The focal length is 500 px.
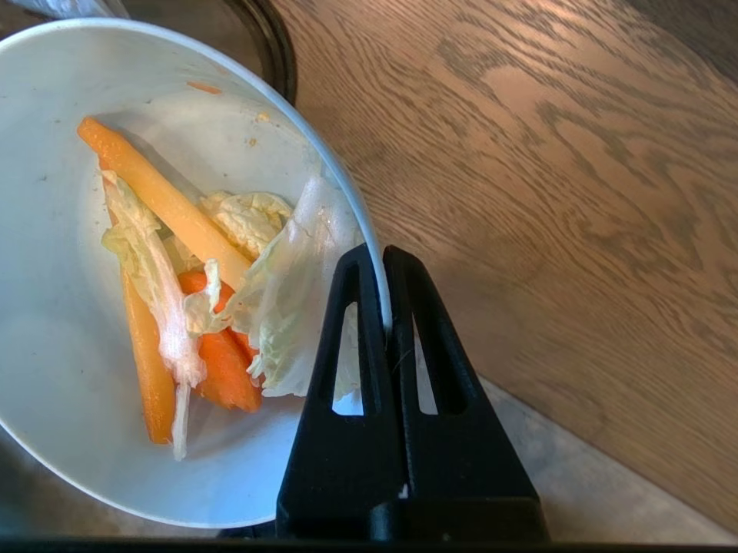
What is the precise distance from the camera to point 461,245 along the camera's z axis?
608 mm

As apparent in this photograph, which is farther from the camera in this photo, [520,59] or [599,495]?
[599,495]

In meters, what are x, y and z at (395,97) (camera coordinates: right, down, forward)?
(0.028, -0.197, 0.546)

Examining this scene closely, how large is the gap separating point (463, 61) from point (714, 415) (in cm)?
56.7

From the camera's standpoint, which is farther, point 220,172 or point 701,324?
point 701,324

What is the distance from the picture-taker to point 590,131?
1.778 ft

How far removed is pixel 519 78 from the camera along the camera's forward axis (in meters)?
0.527

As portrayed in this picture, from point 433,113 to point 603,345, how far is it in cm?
36.5

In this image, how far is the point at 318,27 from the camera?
526 mm

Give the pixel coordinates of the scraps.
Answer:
[191, 308]

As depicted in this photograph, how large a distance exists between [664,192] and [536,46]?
21.5cm

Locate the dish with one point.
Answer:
(39,308)

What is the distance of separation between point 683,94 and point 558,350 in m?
0.322

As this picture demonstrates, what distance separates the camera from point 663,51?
1.659ft

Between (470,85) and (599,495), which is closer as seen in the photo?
(470,85)

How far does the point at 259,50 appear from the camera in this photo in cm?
51.8

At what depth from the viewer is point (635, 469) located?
72.2 centimetres

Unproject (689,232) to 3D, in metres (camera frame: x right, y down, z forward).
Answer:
(0.362, -0.050, 0.577)

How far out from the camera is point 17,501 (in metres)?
0.890
